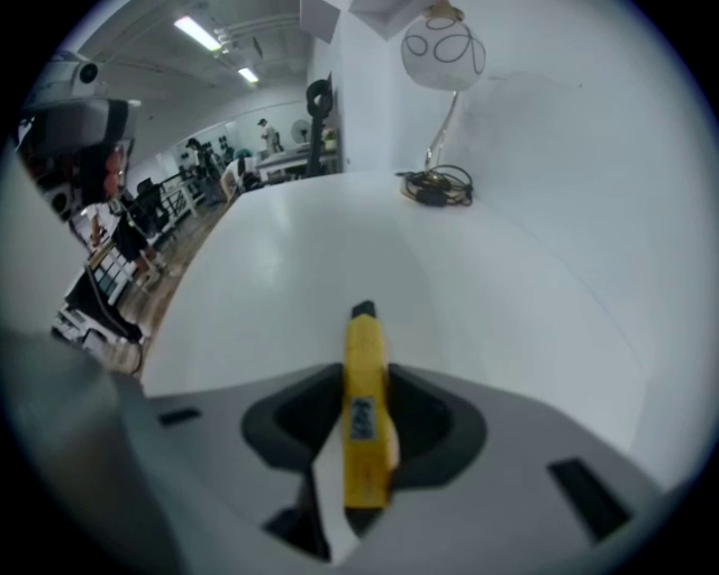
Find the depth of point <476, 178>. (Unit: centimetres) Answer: Approximately 33.6 cm.
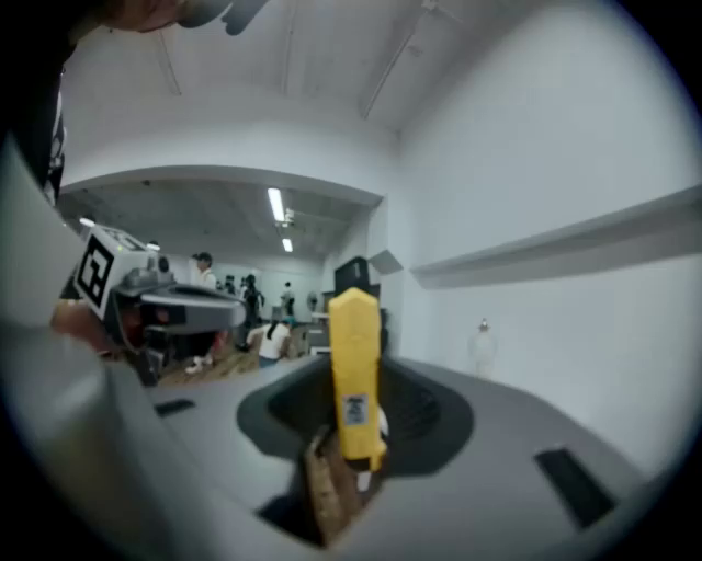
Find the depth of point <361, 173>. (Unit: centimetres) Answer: Approximately 136.2 cm.
